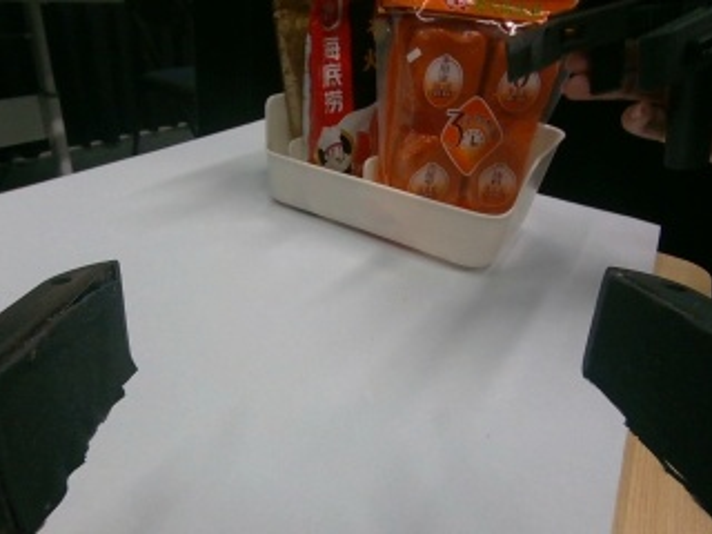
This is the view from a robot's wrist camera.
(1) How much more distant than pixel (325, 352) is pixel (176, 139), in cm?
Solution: about 217.5 centimetres
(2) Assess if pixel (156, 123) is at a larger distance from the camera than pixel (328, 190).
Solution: yes
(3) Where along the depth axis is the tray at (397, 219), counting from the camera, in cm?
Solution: about 39.3 centimetres
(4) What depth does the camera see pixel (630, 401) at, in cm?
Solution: about 8.6 centimetres
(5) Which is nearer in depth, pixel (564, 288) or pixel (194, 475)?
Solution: pixel (194, 475)
